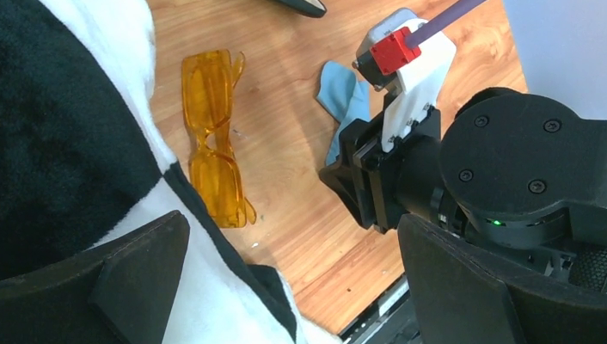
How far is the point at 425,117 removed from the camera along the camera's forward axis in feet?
0.866

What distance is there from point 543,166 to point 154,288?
149 mm

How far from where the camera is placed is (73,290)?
73mm

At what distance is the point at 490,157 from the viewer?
0.158 m

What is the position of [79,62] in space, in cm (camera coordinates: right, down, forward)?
(-10.2, -5.0, 16.5)

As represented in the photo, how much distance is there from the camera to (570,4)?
1.737 feet

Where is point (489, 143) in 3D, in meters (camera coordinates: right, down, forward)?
(0.080, -0.012, 0.161)

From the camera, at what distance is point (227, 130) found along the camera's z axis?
1.026 ft

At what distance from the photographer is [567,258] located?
0.178m

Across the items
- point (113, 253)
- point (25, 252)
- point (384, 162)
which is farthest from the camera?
point (384, 162)

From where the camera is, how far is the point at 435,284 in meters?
0.112

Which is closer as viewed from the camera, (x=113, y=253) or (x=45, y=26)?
(x=113, y=253)

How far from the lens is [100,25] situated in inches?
7.84

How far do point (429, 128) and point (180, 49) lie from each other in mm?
207

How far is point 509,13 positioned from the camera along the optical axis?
0.590m

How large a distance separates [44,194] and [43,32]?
0.265ft

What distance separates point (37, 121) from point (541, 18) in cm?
66.2

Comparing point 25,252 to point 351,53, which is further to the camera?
point 351,53

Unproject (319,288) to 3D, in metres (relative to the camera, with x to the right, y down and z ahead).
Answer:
(0.016, 0.118, 0.376)

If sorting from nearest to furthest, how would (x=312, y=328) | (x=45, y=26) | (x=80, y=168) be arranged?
(x=80, y=168)
(x=45, y=26)
(x=312, y=328)

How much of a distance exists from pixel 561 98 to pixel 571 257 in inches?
21.43

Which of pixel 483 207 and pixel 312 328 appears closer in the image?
pixel 483 207

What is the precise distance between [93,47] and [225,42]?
6.07 inches
